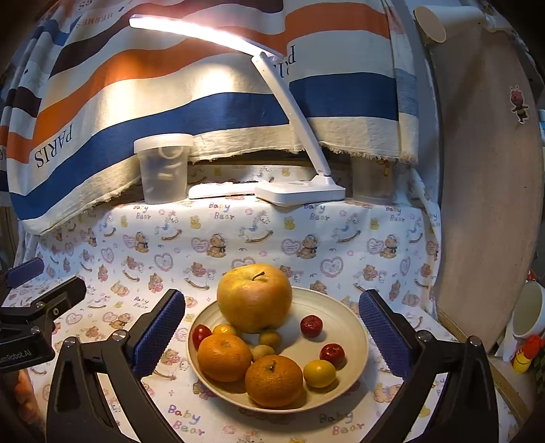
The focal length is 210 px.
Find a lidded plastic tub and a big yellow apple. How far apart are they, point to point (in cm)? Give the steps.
Lidded plastic tub: at (165, 170), depth ≈ 28.3 cm
Big yellow apple: at (253, 298), depth ≈ 20.0 cm
Difference in the image plane ≈ 21.7 cm
Depth difference = 28.3 - 20.0 = 8.3 cm
Distance = √(difference in the image plane² + depth difference²) = √(21.7² + 8.3²) = 23.2 cm
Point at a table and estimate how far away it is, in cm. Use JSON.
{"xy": [238, 235], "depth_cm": 29.2}
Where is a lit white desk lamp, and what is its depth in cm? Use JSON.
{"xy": [299, 191], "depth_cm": 27.5}
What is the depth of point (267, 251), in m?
0.301
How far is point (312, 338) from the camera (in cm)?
22.1
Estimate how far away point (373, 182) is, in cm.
30.3
